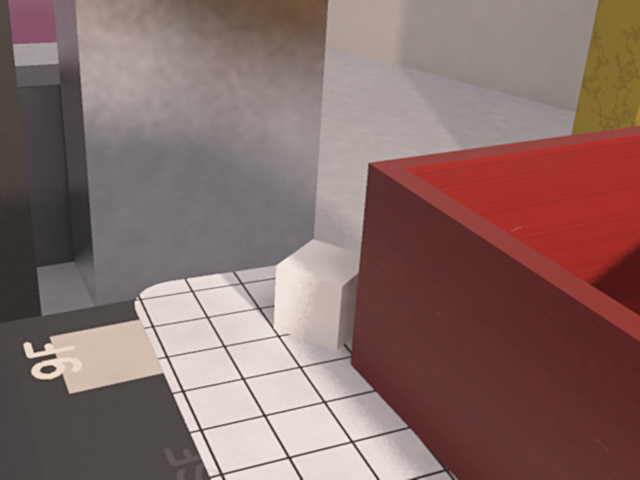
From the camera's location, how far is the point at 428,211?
0.23m

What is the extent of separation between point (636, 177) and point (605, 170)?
0.059 ft

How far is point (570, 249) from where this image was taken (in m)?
0.30

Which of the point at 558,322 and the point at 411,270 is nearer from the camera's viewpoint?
the point at 558,322

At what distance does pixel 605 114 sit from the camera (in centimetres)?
209.2

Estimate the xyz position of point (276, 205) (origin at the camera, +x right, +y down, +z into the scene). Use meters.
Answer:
(-0.111, -0.088, 2.079)

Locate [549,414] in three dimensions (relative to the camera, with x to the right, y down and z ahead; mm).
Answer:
(55, 42, 195)

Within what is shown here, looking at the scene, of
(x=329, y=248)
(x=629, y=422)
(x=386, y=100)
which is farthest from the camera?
(x=386, y=100)

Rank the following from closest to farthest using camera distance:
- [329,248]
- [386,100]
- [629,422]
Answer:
[629,422] → [329,248] → [386,100]

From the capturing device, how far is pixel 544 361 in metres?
0.19

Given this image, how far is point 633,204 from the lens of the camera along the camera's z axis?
1.011ft

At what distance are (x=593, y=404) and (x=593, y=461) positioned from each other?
0.01m

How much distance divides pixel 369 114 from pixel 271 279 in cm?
330.7

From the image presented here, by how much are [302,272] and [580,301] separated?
0.408ft

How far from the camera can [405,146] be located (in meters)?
3.23

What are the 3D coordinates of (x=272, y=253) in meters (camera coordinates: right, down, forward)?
(-0.125, 0.035, 2.136)

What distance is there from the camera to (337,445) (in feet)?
0.81

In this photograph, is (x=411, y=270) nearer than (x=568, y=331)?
No

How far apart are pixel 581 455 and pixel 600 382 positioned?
0.067 ft

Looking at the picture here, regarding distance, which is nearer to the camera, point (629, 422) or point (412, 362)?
point (629, 422)

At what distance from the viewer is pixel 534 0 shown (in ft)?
12.42

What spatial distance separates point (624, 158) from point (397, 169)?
9.9cm

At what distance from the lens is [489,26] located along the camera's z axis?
398.4cm
